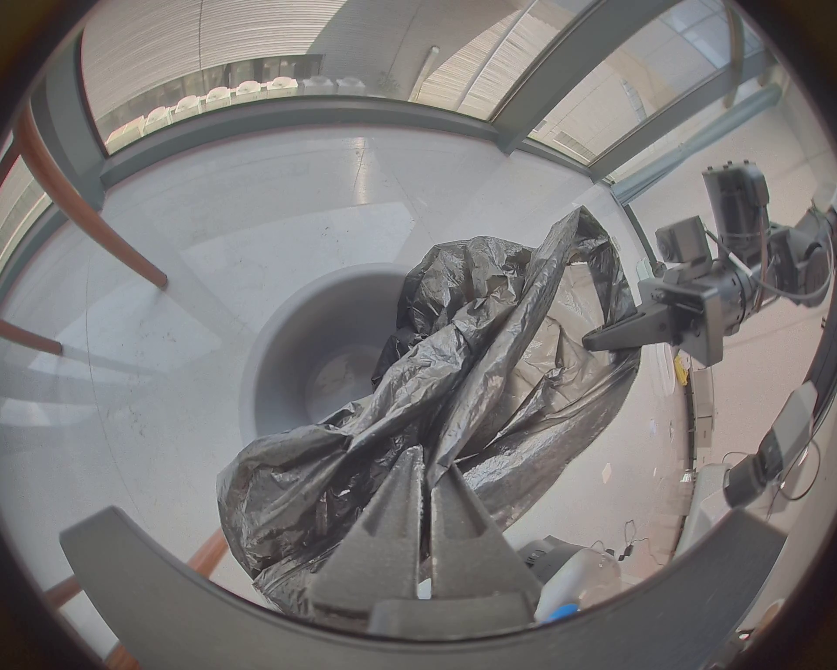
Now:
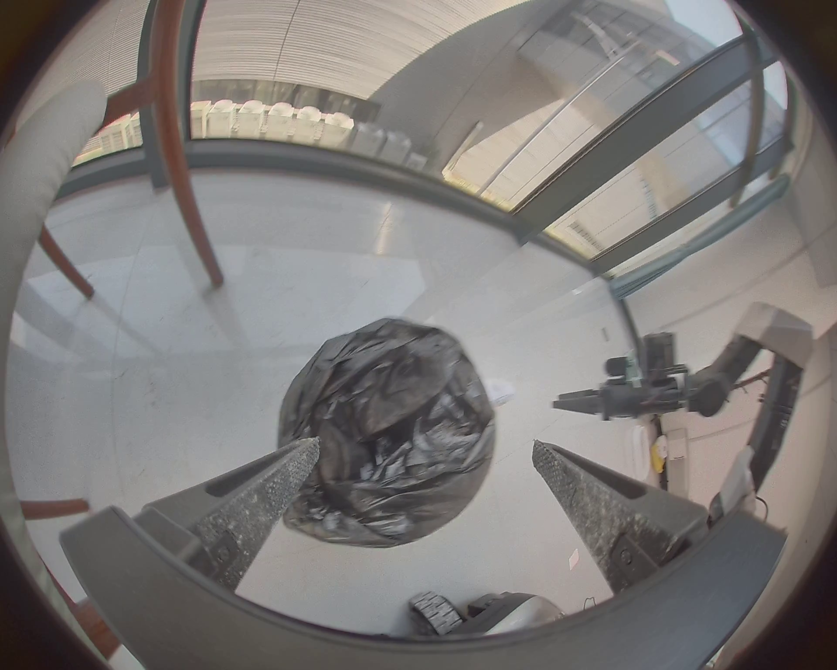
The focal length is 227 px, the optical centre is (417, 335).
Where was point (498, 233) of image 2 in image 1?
[480, 146]
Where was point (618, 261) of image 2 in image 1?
[615, 164]
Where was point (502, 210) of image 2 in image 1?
[478, 119]
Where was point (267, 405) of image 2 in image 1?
[245, 401]
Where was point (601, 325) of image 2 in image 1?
[611, 233]
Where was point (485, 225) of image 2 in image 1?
[462, 137]
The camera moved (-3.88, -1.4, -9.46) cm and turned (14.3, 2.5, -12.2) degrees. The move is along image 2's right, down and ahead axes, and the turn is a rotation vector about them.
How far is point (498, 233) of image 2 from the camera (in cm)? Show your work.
Match in image 1: (480, 146)
Lens distortion: too large to triangulate
Estimated depth ≈ 103.0 cm
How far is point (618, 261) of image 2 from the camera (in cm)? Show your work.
Match in image 1: (615, 164)
Lens distortion: too large to triangulate
Estimated depth ≈ 168.5 cm
